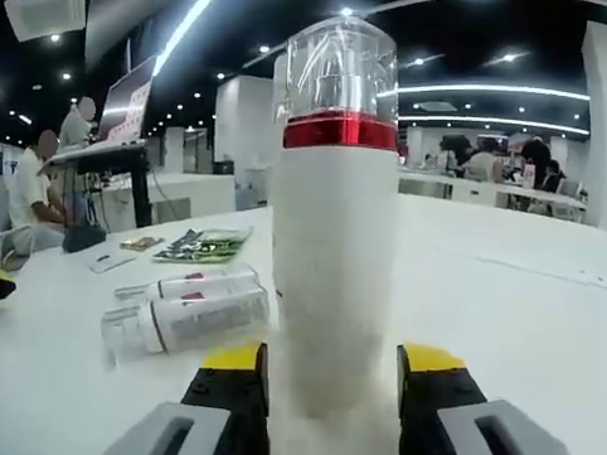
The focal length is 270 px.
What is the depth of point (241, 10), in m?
2.235
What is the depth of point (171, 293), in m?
0.162
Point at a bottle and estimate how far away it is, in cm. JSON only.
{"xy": [334, 180], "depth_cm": 8.8}
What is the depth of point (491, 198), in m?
1.951
